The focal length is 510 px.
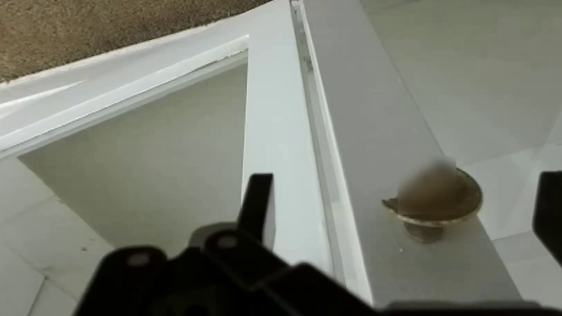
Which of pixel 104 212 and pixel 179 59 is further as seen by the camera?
pixel 104 212

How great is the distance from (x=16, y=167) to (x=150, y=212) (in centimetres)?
20.8

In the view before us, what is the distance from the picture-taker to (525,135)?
76.3cm

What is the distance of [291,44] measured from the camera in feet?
1.607

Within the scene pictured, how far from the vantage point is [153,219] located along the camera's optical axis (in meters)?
0.868

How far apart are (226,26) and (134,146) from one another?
10.09 inches

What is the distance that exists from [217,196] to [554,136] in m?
0.543

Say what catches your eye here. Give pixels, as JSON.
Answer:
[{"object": "brass-coloured knob", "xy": [462, 204]}]

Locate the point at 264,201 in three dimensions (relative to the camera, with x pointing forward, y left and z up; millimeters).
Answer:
(138, 4, -11)

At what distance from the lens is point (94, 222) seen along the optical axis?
876mm

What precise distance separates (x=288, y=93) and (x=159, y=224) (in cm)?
53.4

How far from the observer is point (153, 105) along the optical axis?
723 mm

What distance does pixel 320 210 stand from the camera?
0.929ft

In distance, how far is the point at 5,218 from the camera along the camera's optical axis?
78.0 cm

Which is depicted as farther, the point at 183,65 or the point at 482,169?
the point at 482,169

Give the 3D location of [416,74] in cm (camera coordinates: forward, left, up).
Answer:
(68.4, -18.8, 11.5)

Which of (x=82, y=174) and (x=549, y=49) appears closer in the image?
(x=549, y=49)

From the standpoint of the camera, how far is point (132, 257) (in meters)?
0.110
